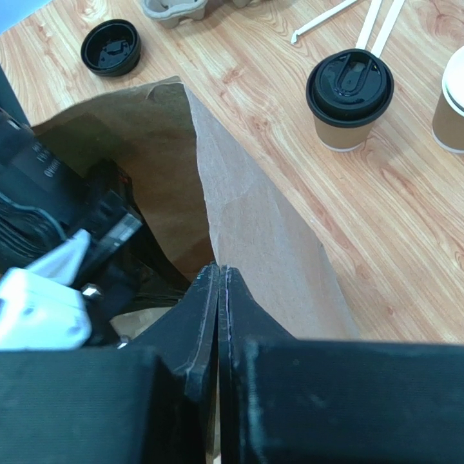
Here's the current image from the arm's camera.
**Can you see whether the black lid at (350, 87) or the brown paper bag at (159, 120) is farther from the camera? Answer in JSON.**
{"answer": "black lid"}

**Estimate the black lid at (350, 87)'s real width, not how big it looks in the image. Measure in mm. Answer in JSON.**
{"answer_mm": 85}

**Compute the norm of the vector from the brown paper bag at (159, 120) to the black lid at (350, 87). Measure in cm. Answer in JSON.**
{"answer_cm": 29.1}

